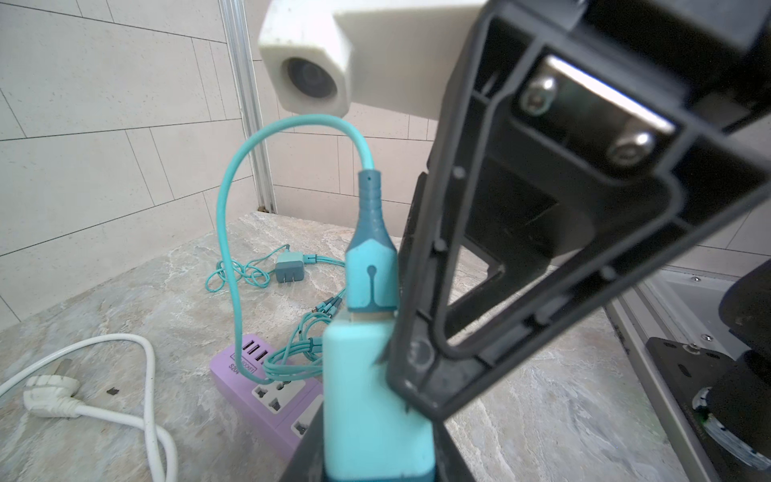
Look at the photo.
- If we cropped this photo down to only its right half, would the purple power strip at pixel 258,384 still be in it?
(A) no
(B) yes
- (A) no
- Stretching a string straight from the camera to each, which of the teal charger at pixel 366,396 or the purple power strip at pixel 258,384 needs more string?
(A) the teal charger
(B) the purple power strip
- (B) the purple power strip
